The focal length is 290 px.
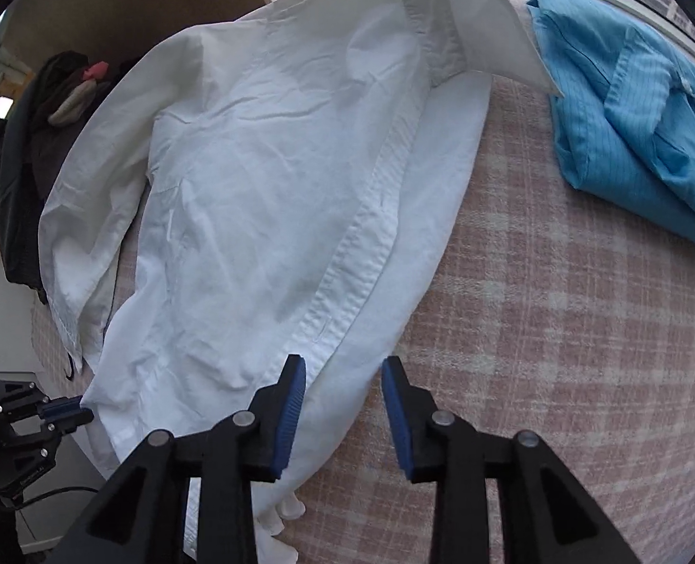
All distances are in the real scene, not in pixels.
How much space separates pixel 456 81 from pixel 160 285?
30.0 cm

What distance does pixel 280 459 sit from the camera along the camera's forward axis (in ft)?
0.231

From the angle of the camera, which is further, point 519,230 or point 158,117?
point 158,117

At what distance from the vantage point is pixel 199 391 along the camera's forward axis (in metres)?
0.173

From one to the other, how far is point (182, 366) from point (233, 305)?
0.206 feet

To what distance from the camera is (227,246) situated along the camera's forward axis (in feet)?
0.578

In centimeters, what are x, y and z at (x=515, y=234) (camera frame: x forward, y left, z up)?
(16.6, -10.9, 3.1)

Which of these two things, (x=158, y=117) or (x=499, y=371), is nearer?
(x=499, y=371)

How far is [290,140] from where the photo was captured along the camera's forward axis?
193 millimetres

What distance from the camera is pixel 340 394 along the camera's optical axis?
0.524ft

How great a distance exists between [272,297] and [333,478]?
5.50 inches

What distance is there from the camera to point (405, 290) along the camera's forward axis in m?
0.162

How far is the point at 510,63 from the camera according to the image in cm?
14.1

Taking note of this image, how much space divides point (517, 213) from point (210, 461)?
0.672 feet

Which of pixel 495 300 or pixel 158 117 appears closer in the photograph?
pixel 495 300

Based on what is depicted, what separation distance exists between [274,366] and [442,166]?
0.163 metres

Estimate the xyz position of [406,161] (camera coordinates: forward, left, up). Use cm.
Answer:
(18.0, -4.0, 8.0)

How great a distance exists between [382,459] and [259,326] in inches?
4.82

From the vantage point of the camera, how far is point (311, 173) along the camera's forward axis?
0.616ft

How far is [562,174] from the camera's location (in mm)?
157

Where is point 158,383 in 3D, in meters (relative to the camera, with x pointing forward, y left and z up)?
(0.191, 0.153, -0.082)
